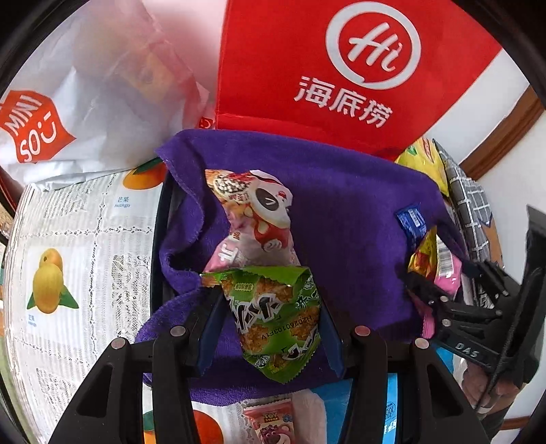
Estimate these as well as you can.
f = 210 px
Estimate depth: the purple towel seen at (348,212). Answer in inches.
~8.2in
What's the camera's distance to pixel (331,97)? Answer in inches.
~5.8in
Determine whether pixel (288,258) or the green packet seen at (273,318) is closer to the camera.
the green packet seen at (273,318)
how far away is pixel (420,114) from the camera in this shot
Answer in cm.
~14.5cm
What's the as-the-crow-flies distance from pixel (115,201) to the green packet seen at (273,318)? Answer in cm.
~17.6cm
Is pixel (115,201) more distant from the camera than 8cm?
yep
